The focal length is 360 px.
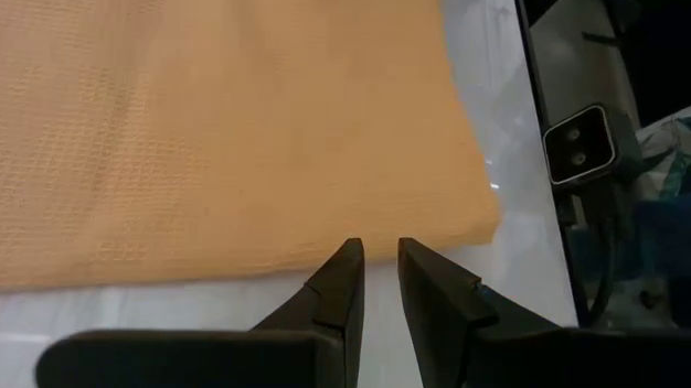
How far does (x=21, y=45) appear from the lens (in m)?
0.167

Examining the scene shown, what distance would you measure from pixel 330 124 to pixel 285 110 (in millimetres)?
26

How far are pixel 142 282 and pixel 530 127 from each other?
258 millimetres

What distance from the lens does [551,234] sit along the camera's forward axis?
0.735 ft

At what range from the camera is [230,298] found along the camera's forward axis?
156 mm

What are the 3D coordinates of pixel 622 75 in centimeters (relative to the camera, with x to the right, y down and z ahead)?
(159.5, -68.5, 204.2)

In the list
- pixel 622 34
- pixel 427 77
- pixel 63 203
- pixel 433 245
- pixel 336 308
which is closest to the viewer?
pixel 336 308

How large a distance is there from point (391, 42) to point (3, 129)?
0.213 meters

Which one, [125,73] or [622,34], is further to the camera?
[622,34]

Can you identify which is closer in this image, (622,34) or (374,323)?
(374,323)

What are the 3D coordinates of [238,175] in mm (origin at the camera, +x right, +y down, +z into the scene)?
(-52, -9, 176)

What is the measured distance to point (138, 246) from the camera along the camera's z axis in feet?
0.495

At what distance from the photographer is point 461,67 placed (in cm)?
26.0

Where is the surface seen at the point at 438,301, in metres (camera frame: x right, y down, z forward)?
(0.019, 0.021, 0.071)

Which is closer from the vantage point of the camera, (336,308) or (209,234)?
(336,308)

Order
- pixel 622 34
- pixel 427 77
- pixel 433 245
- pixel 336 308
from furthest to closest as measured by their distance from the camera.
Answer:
pixel 622 34, pixel 427 77, pixel 433 245, pixel 336 308

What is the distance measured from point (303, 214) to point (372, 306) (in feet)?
0.187

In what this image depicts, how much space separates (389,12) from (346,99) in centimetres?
8.7

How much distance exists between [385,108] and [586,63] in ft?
7.522

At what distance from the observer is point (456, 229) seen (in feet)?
0.642

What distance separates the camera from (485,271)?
0.200 metres

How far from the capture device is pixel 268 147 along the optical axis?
0.612 ft

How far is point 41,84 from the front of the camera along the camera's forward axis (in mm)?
164
